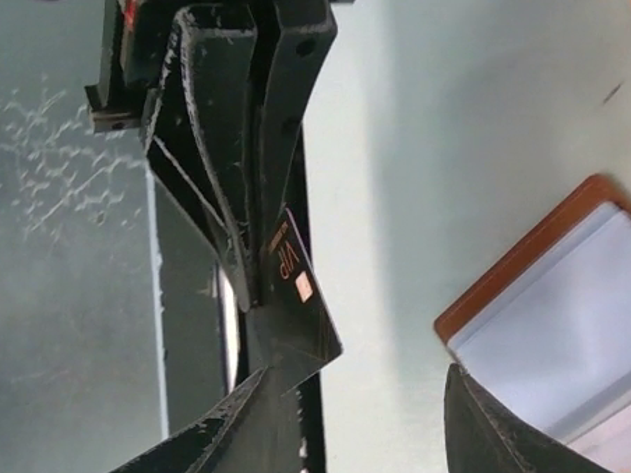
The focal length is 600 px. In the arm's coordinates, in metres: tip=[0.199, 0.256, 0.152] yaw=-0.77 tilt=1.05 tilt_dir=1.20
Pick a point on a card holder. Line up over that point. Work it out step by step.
Card holder: pixel (594, 332)
Where the gripper would land: (535, 361)
Error right in the picture ≈ 0.024 m
Error up in the picture ≈ 0.012 m
Picture right, in the arm's axes = (cos(yaw), sin(yaw)) = (cos(-0.77), sin(-0.77)) = (0.718, -0.696)
Picture up, in the arm's axes = (-sin(yaw), cos(yaw)) = (0.696, 0.718)
Move = error right × picture right + error up × picture up = 0.024 × (0.718, -0.696) + 0.012 × (0.696, 0.718) = (0.026, -0.008) m
Target = tip + move = (0.199, 0.256) + (0.026, -0.008) = (0.225, 0.248) m
Length of the move = √(0.026² + (-0.008)²) = 0.027 m
Lined up already (within 0.02 m)? 0.027 ≥ 0.02, so no
